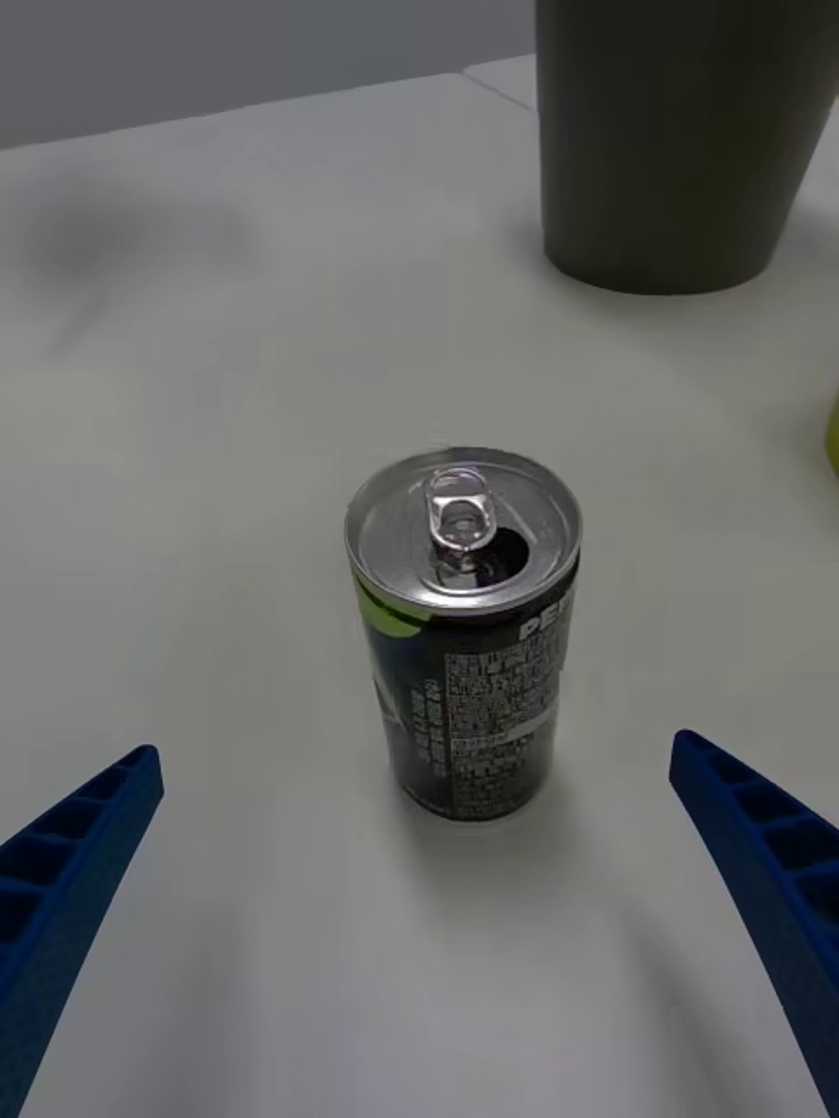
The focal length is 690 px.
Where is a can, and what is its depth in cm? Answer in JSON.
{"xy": [464, 591], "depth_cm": 13.8}
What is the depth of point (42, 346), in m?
0.42
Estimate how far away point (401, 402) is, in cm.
36.2
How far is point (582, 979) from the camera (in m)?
0.17
